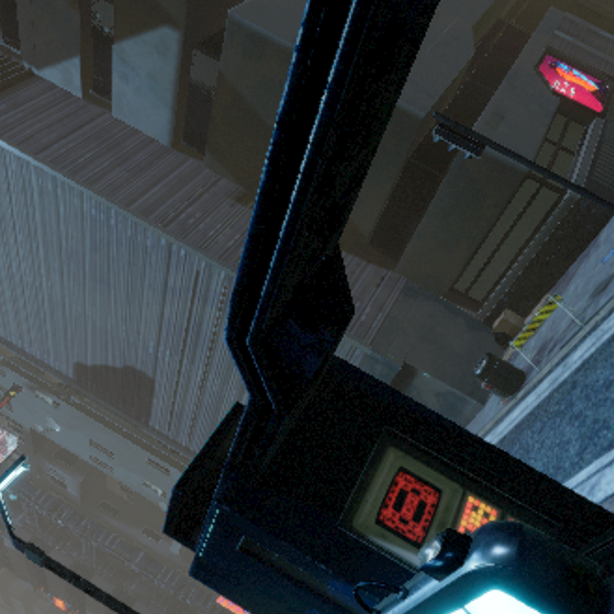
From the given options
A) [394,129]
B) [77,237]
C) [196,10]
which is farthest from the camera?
[77,237]

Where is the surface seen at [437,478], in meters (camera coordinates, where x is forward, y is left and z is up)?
(4.71, -1.05, -1.41)

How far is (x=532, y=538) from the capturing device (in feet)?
6.25

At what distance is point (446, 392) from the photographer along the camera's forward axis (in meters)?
14.3

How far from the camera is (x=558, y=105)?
16.7 meters

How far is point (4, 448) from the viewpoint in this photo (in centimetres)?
3329

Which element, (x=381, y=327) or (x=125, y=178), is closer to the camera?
(x=381, y=327)

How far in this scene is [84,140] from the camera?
53.9 feet

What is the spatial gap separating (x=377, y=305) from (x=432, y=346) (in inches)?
67.0

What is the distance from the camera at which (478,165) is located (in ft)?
45.5

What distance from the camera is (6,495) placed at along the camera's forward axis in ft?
116

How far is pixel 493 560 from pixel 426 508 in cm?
277

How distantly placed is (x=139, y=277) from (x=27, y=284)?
5.02 m

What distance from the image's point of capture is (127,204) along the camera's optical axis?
15238 millimetres

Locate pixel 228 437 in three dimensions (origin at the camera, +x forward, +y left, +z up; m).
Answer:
(5.58, 0.76, -1.27)

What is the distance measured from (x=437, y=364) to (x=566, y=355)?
3989mm

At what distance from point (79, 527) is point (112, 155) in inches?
860

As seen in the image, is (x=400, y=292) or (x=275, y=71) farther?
(x=400, y=292)

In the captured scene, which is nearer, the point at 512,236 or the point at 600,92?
the point at 512,236

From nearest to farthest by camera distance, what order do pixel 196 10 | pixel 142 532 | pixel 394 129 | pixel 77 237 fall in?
pixel 394 129 → pixel 196 10 → pixel 77 237 → pixel 142 532

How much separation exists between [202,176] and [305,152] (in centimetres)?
1483

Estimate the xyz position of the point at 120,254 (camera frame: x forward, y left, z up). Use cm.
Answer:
(1610, 498, 128)

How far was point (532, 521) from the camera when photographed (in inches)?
183
